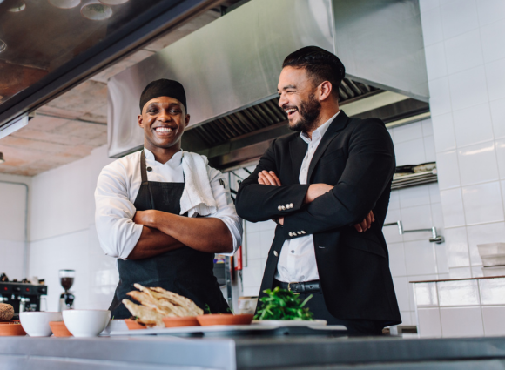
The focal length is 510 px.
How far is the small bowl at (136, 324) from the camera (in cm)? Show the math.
Opposite edges: (123, 320), (146, 328)
Physical size ≈ 4.6 cm
Size in pixels = √((146 − 123)² + (328 − 320)²) = 24 px
Depth = focal length × physical size / size in pixels = 510 × 4.6 / 24 = 97.8 cm
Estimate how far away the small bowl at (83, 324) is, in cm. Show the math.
Opposite edges: (62, 318), (109, 318)
Physical size ≈ 8.7 cm
Size in pixels = 109 − 62 = 47 px
Depth = focal length × physical size / size in pixels = 510 × 8.7 / 47 = 94.4 cm
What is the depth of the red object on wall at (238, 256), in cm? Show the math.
Opposite edges: (239, 246), (240, 270)
Physical size ≈ 21.9 cm
Size in pixels = √((240 − 239)² + (270 − 246)²) = 24 px
Depth = focal length × physical size / size in pixels = 510 × 21.9 / 24 = 465.4 cm
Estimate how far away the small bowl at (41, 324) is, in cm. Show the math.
Opposite edges: (19, 319), (62, 319)
Physical size ≈ 9.2 cm
Size in pixels = 62 − 19 = 43 px
Depth = focal length × physical size / size in pixels = 510 × 9.2 / 43 = 109.1 cm
